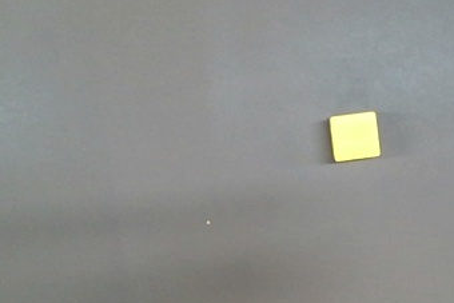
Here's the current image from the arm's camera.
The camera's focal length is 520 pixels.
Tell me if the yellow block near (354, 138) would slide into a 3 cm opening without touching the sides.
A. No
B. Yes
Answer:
A
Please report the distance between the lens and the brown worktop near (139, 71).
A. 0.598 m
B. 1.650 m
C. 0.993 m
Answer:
A
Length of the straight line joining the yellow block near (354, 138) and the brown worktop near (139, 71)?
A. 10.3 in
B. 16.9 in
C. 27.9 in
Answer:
A
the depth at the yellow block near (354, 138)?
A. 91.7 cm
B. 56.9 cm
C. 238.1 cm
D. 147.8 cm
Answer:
B
